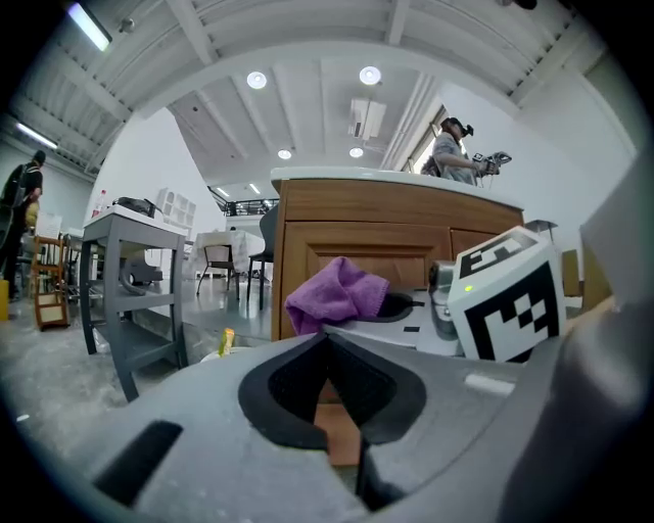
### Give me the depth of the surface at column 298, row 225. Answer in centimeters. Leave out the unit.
22.8

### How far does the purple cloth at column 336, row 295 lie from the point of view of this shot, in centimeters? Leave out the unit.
14.1

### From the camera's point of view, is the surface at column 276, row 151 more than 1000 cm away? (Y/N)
N

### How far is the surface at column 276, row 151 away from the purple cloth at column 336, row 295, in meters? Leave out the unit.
6.658

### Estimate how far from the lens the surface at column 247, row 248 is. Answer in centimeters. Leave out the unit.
136.4

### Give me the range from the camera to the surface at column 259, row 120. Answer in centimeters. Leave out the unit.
363.5

